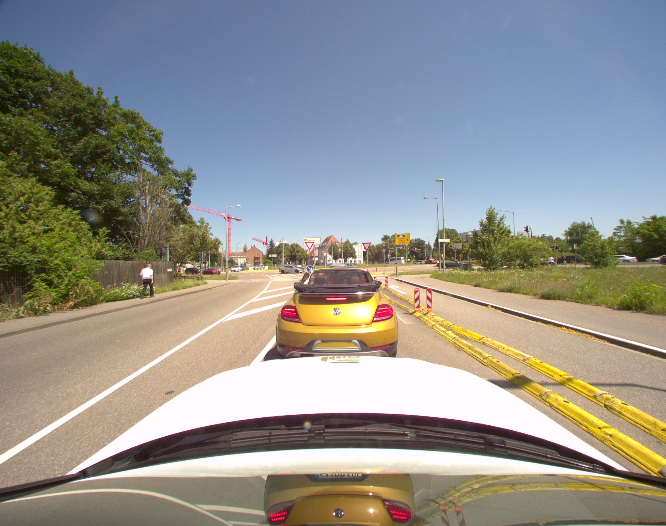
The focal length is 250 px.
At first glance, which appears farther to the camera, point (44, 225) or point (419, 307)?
point (44, 225)

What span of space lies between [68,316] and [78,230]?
6705 millimetres

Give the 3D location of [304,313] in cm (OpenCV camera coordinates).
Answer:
(-46, 71, 346)

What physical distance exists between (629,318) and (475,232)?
20.0 meters

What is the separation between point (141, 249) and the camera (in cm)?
1717

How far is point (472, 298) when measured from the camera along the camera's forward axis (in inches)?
374

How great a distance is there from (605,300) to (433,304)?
4520 millimetres

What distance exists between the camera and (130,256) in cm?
1576

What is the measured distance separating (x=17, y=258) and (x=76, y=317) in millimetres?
3164

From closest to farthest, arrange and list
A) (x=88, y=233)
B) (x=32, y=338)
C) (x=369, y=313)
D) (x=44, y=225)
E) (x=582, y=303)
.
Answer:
(x=369, y=313)
(x=32, y=338)
(x=582, y=303)
(x=44, y=225)
(x=88, y=233)

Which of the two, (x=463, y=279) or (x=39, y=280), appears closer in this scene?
(x=39, y=280)

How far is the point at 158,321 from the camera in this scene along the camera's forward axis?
740cm

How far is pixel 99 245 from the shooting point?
12900 mm

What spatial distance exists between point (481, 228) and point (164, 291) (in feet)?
86.8

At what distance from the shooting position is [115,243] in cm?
1693

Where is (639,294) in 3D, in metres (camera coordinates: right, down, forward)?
(7.71, 0.84, 6.36)

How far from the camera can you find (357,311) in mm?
3385

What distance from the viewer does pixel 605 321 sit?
5490mm

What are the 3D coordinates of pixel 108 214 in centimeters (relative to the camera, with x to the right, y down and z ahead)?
(-1603, -325, 1743)

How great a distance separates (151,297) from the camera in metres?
13.3

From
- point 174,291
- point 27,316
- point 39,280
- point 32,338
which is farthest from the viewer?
point 174,291

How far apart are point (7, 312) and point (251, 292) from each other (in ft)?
28.3

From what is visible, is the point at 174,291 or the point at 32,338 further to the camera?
the point at 174,291
